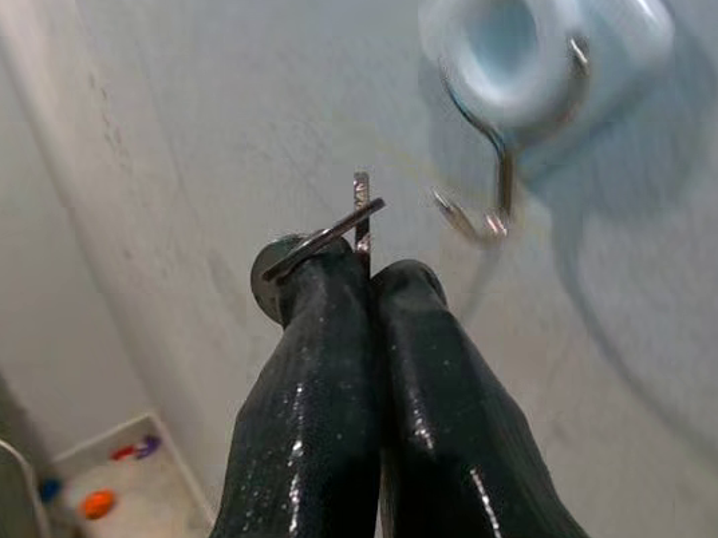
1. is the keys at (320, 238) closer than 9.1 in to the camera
yes
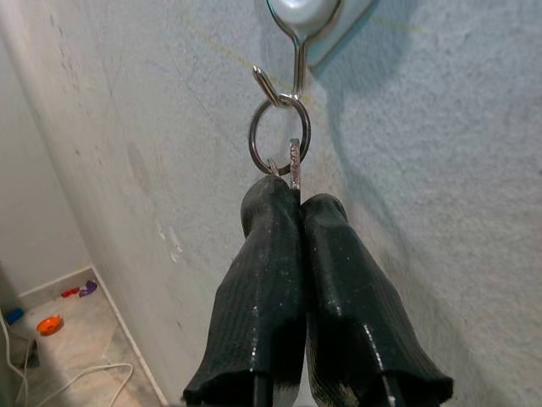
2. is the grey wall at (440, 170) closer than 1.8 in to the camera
no
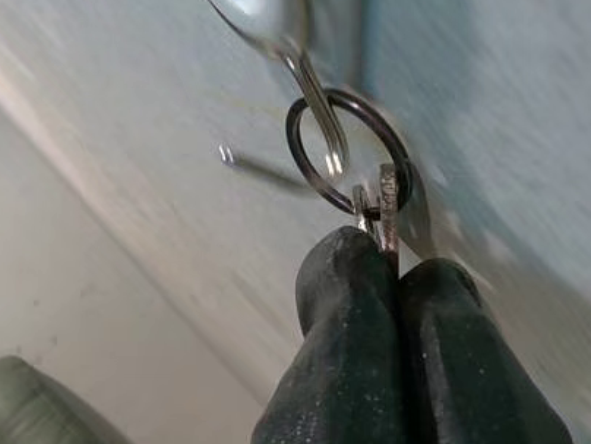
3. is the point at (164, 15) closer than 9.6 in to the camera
yes
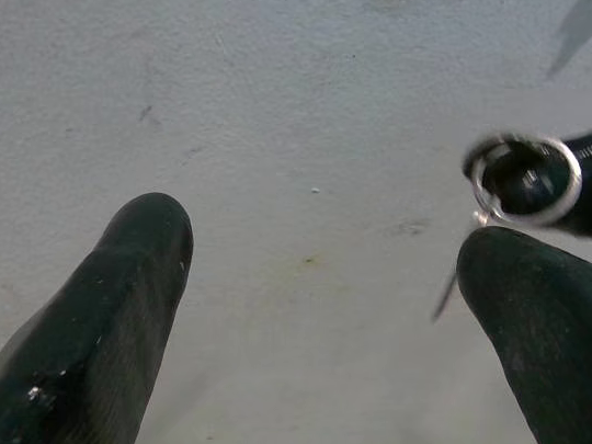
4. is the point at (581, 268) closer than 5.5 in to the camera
yes
